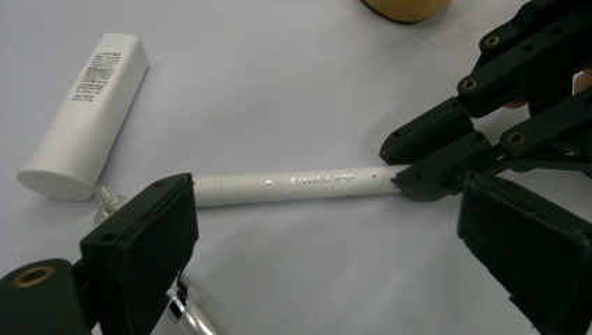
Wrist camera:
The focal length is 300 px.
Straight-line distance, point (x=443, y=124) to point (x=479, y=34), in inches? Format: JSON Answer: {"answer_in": 5.8}
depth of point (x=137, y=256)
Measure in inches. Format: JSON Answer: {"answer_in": 2.5}
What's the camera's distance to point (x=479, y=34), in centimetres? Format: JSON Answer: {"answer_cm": 22.7}
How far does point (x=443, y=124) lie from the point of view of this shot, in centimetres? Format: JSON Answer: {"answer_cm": 13.0}
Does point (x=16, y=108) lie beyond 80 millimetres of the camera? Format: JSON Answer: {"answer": true}
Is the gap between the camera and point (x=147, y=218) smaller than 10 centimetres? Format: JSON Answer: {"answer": true}
